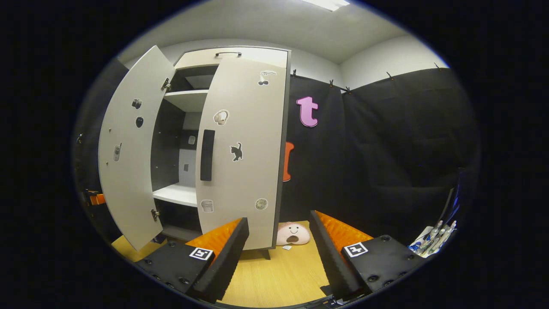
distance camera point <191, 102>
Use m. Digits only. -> 0.499
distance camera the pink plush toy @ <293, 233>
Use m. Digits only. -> 0.615
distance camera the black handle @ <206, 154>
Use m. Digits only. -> 0.358
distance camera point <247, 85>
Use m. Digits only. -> 0.422
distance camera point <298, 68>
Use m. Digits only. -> 1.677
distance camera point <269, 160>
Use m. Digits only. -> 0.440
